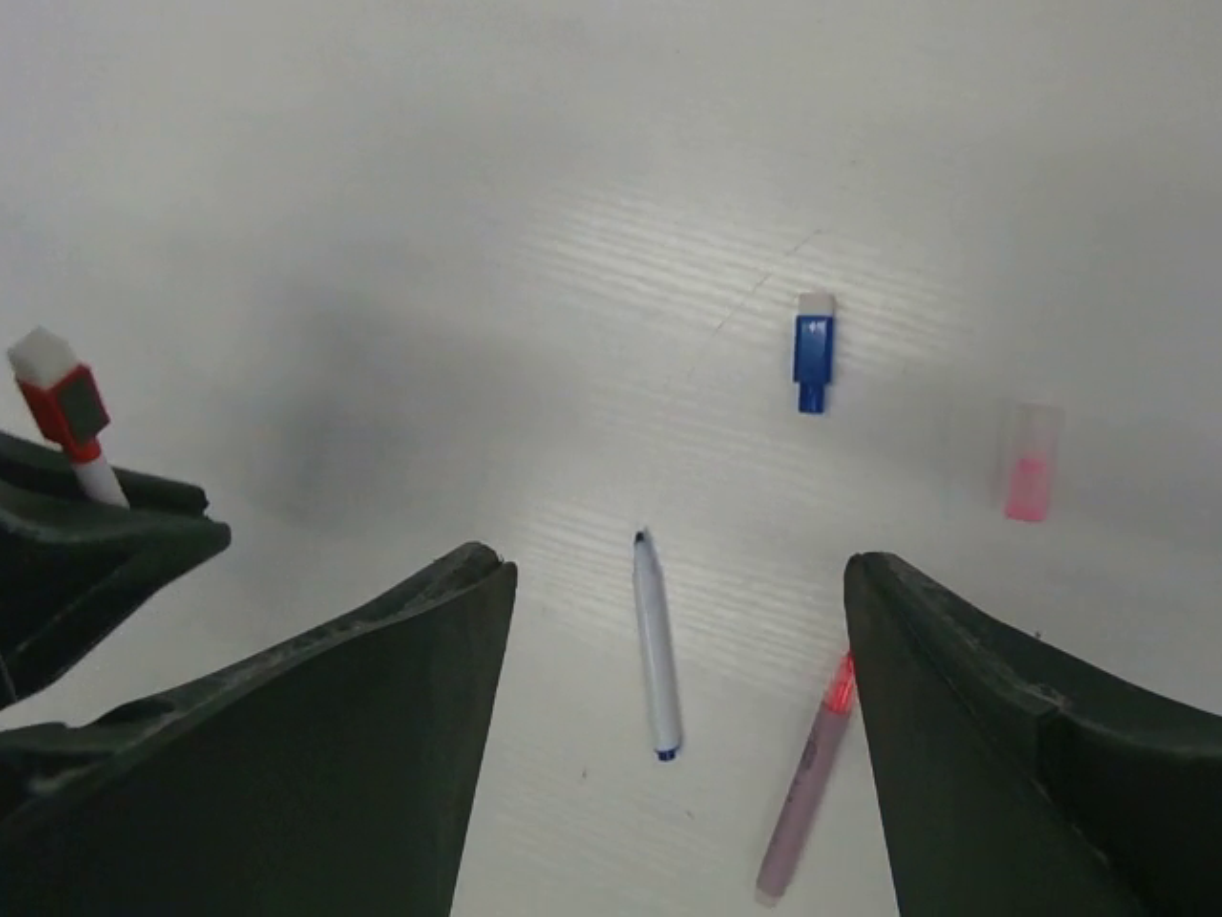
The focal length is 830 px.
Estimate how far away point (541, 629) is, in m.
0.322
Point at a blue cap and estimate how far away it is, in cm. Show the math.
Location: (816, 325)
Endpoints: (810, 413), (815, 316)
Size in the image = √((815 - 810)² + (413 - 316)²) = 97 px
Physical size ≈ 3.3 cm
Depth = focal length × physical size / size in the image = 830 × 3.3 / 97 = 28.2 cm
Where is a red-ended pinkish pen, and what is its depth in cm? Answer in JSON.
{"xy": [833, 717], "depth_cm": 29.2}
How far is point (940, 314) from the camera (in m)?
0.276
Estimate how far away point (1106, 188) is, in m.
0.260
